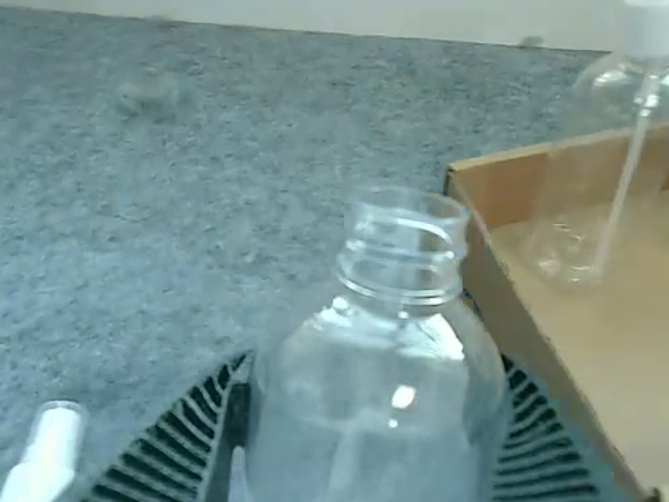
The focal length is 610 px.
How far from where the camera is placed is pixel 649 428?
0.218 m

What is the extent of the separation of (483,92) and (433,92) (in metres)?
0.030

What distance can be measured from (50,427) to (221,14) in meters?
0.332

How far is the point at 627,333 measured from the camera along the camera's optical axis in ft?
0.810

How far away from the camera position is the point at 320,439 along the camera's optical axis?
0.103 meters

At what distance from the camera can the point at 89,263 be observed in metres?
0.285

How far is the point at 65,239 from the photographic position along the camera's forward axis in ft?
0.977

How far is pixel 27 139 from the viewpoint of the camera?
0.357 metres

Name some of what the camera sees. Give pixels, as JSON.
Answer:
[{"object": "uncapped bottle", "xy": [399, 246]}]

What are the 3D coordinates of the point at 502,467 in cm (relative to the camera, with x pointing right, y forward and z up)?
(2.6, 9.5, -3.4)

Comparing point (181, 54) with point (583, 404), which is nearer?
point (583, 404)

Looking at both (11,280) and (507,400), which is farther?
(11,280)

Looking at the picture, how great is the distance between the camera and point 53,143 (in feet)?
1.160

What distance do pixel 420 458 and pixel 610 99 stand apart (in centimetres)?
16.1

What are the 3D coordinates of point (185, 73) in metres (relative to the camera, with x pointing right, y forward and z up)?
(-0.099, 0.403, 0.118)

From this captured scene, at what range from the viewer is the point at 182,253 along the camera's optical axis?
288 mm

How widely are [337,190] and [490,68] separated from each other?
0.152 meters

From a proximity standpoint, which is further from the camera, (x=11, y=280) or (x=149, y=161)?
(x=149, y=161)
